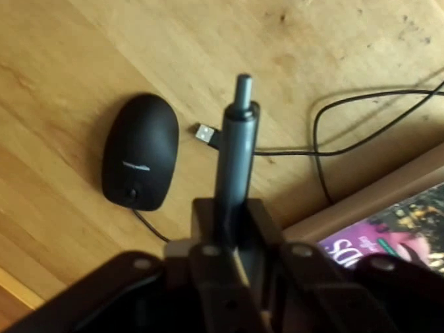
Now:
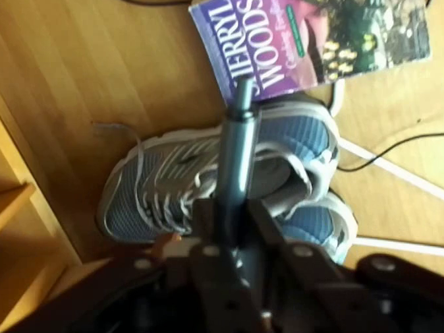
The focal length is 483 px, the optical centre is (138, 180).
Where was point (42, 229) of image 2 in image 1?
out of view
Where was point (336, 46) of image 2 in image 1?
[443, 255]
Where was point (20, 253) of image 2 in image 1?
out of view
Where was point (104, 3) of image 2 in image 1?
hidden
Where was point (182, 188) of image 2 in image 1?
out of view
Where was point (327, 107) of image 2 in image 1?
hidden
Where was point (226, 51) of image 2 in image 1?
hidden
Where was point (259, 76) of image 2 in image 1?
hidden
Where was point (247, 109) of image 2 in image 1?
moved
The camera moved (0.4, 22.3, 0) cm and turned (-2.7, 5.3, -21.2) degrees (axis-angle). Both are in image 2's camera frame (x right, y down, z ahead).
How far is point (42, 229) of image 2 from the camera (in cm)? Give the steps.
Match in image 1: out of view, so can't triangulate
Depth ≈ 41.6 cm
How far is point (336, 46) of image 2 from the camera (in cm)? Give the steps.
Match in image 1: (443, 255)
Lens distortion: small
With the camera's turn undone = (443, 255) rotated by (2.7, -5.3, 21.2) degrees = (342, 320)
Disparity in y = 320 - 46 = 274 px
Pixels from centre = 320 - 180 = 140 px
Depth = (focal length · move down - pixels from centre · move ahead) / disparity = (483 · 22.3 - 140 · 0) / 274 = (10770.9 - 0) / 274 = 10770.9 / 274 = 39.3 cm
